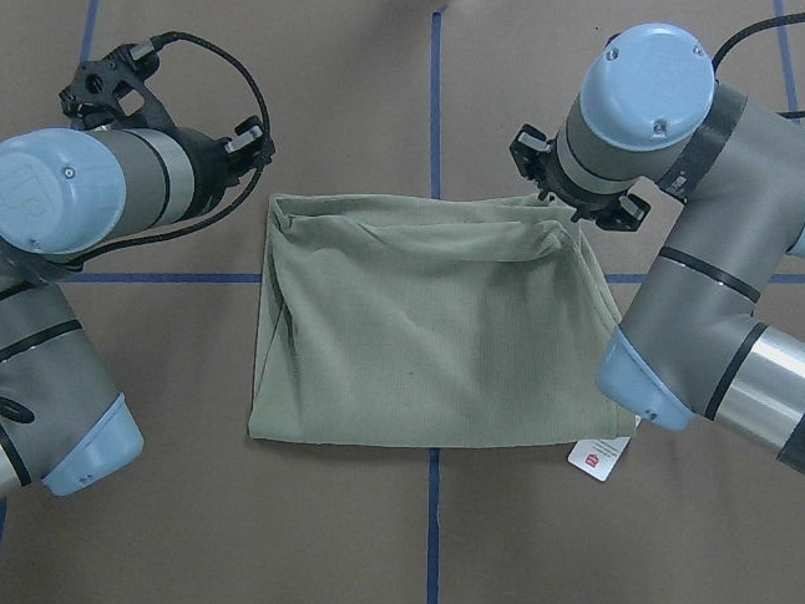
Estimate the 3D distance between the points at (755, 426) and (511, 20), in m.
0.65
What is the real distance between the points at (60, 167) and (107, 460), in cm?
20.6
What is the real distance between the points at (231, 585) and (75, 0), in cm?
72.0
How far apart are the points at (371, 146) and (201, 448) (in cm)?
37.7
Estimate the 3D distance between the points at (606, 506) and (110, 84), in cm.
55.5
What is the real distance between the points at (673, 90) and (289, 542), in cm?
50.9
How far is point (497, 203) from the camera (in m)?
0.91
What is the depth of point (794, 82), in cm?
98.5
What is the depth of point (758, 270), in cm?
57.5
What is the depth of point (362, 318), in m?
0.85
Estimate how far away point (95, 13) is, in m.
1.02
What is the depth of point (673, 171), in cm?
57.6
